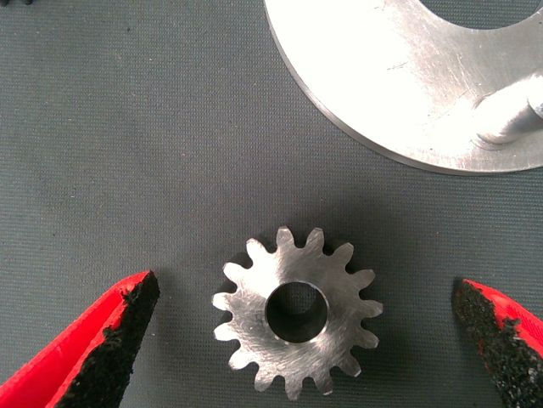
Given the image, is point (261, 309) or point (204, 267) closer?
point (261, 309)

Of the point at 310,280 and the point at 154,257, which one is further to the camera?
the point at 154,257

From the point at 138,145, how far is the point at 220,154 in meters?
0.03

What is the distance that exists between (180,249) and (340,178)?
0.06 m

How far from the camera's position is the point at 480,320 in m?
0.08

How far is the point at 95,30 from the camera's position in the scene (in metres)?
0.11

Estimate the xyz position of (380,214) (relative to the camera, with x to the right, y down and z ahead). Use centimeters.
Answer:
(3.2, 0.2, 10.2)

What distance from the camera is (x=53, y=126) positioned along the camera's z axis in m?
0.10

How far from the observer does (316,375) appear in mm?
77

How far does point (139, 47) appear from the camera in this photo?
4.16 inches

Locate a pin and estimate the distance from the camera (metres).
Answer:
[508, 118], 0.082 metres

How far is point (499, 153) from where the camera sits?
9.5 centimetres

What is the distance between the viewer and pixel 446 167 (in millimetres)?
96

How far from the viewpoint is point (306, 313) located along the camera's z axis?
0.10 metres

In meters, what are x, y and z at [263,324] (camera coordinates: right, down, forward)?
(-0.003, 0.028, 0.078)

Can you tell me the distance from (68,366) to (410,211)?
96mm

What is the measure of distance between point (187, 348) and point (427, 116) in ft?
0.33
